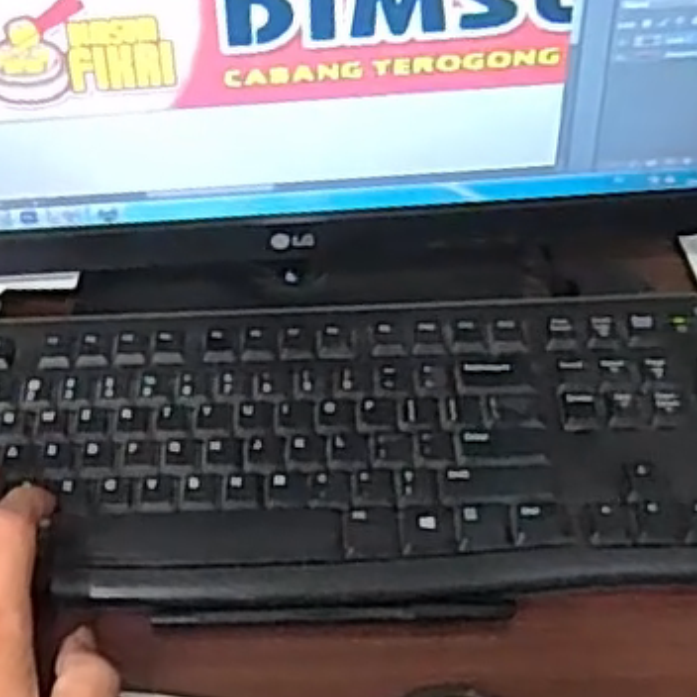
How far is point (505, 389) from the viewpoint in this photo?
0.538 meters

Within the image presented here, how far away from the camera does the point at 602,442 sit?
1.724 feet

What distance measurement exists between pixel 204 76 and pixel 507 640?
0.869 feet

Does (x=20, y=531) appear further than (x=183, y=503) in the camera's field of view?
No

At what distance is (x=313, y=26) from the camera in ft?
1.503

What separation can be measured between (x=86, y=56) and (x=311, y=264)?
19.9 cm

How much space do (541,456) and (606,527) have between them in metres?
0.041

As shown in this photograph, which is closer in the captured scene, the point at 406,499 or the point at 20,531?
the point at 20,531

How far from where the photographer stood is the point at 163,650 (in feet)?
1.545

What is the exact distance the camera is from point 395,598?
48.5cm

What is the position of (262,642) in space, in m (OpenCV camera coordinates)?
(-0.037, 0.121, 0.475)

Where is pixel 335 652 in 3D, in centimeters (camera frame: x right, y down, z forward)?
(-0.7, 12.3, 47.1)

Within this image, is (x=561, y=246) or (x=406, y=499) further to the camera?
(x=561, y=246)

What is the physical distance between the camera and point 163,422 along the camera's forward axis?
1.726 ft

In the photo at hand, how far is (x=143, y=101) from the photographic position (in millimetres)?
474

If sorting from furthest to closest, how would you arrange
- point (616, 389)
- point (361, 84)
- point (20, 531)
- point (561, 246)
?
1. point (561, 246)
2. point (616, 389)
3. point (361, 84)
4. point (20, 531)

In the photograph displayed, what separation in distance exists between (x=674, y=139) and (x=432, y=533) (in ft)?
0.665

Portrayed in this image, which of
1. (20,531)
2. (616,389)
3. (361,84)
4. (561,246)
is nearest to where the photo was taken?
(20,531)

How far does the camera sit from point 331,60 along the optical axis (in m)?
0.469

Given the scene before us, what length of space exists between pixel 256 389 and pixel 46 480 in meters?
0.107

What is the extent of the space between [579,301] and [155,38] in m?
0.248

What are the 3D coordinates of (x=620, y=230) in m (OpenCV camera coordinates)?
(0.143, -0.064, 0.615)

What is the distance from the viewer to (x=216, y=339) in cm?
55.8
